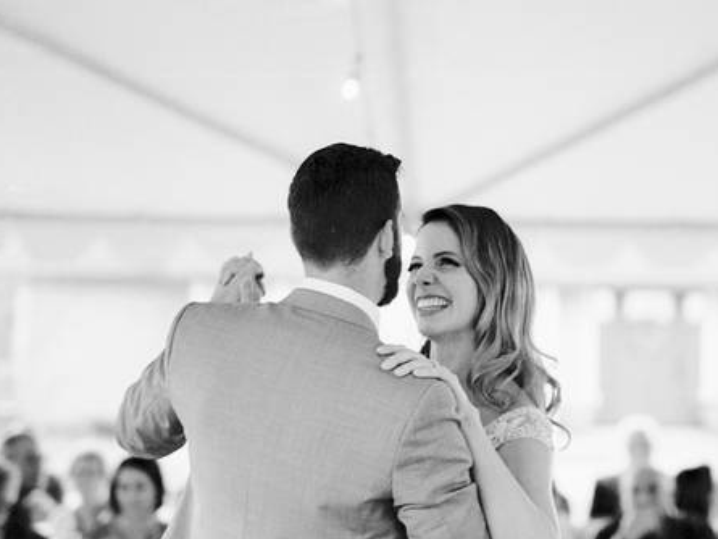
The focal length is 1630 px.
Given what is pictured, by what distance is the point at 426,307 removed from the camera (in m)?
2.31

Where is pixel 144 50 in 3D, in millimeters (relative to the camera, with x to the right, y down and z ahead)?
(-963, -987, 7442)

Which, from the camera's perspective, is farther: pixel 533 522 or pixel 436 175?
pixel 436 175

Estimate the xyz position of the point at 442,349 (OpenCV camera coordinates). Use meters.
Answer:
(0.12, 0.11, 2.34)

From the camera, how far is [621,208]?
8779 mm

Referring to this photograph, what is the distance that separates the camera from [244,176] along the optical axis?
8.64 meters

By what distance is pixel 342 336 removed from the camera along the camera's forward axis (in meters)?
1.89

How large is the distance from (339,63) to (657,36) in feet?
4.75

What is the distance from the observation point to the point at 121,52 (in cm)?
749

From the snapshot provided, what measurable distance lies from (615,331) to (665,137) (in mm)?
10566

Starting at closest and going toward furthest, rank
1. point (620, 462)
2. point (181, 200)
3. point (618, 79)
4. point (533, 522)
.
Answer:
point (533, 522) → point (618, 79) → point (181, 200) → point (620, 462)

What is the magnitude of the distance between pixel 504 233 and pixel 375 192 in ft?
1.54

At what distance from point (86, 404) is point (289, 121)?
11.0 metres

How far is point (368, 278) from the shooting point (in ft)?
6.33

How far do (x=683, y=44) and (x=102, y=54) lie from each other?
263 centimetres

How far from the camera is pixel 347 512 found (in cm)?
185

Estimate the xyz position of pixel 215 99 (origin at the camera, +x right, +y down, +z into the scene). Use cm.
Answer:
(-69, -82, 790)

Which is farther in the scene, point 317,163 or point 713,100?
point 713,100

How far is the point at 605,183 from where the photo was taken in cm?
850

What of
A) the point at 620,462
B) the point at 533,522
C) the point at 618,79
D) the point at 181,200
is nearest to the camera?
the point at 533,522

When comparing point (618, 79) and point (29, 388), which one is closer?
point (618, 79)

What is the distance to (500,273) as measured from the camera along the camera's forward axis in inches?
90.6

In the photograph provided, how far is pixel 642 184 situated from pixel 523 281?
629 centimetres
